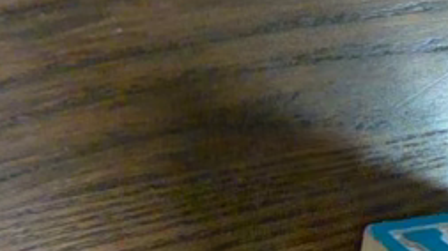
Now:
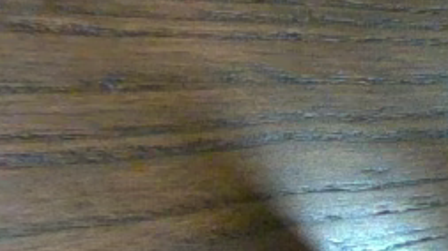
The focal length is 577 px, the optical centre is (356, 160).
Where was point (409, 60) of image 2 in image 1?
out of view
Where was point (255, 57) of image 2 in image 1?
out of view
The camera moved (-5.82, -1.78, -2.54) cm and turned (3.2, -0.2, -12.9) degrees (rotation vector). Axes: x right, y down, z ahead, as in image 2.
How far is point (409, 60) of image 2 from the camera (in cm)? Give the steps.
Same point in image 1: out of view, so can't triangulate
Depth ≈ 8.8 cm
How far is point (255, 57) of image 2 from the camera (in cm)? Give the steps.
Same point in image 1: out of view, so can't triangulate
Depth ≈ 7.9 cm
